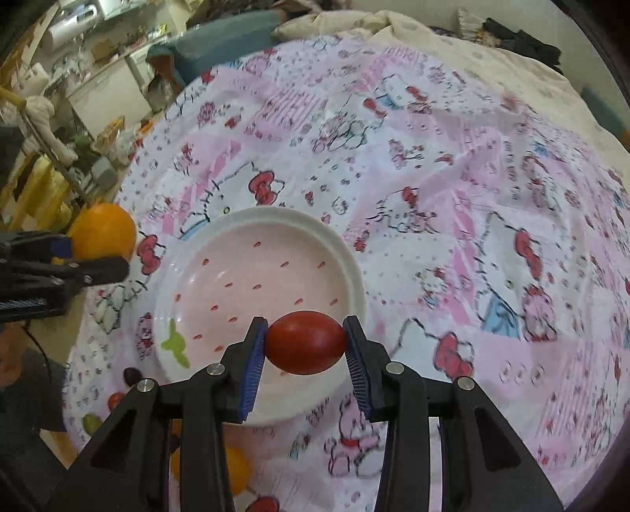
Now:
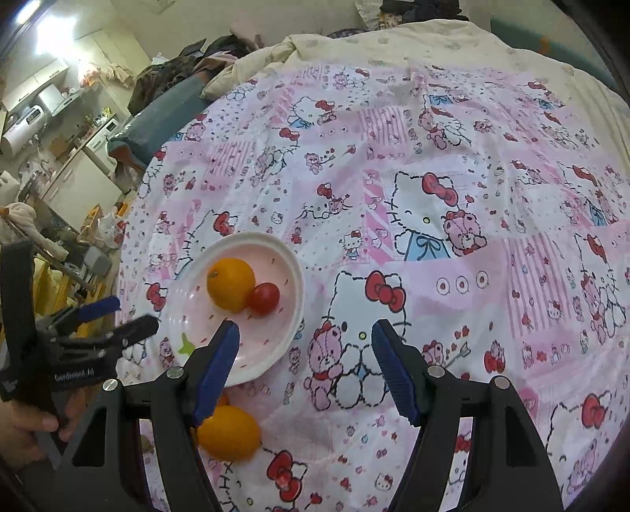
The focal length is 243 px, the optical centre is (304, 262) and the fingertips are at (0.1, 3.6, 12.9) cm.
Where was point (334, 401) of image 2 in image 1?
[354, 470]
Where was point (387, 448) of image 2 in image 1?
out of view
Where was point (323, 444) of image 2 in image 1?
[321, 505]
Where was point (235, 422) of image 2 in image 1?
[228, 453]
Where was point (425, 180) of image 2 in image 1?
[519, 236]
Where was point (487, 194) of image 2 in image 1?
[567, 281]
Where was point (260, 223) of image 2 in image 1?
[314, 204]
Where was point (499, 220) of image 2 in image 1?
[571, 317]
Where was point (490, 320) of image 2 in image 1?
[529, 418]
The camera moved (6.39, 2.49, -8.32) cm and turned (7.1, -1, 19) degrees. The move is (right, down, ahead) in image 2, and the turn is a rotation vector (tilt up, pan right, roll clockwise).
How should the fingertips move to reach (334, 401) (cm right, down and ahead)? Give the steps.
Same point in image 1: (354, 470)
Lens distortion: too large to triangulate
Depth by eye ≈ 19.3 cm
Right of the camera ≈ 2.7 cm
Down from the camera ≈ 12.5 cm
From the fingertips = (right, down, depth) - fingertips = (2.7, 12.5, 19.3) - (0.1, 3.6, 12.9) = (2.6, 8.9, 6.4) cm
Would closing now pinch that exact spot? no
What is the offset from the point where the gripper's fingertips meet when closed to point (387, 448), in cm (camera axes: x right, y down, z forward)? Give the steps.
Same point in image 1: out of view, so can't triangulate
Depth by eye ≈ 15.8 cm
Right of the camera ≈ 7.3 cm
Down from the camera ≈ 16.4 cm
From the fingertips = (right, down, depth) - fingertips = (7.3, 16.4, 15.8) - (0.1, 3.6, 12.9) = (7.2, 12.8, 2.9) cm
Would closing now pinch that exact spot? no
